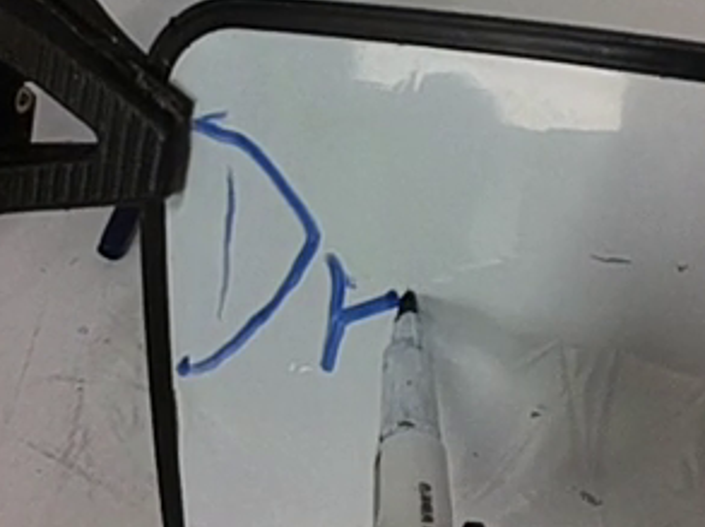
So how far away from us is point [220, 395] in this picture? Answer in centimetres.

17.2 centimetres.

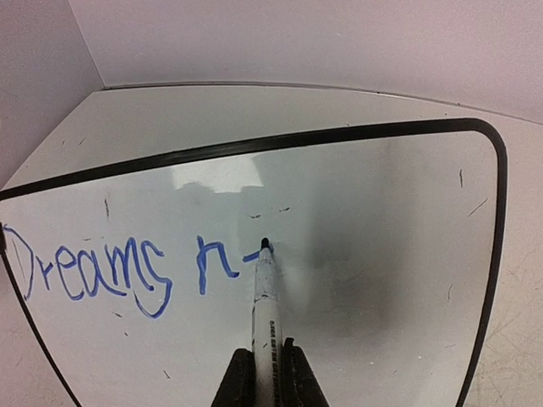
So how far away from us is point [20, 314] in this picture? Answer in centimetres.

30.0 centimetres.

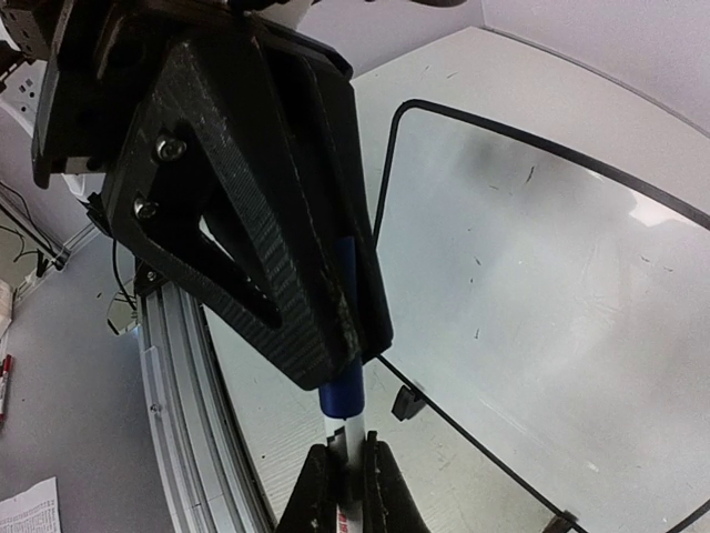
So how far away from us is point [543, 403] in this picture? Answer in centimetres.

20.2 centimetres.

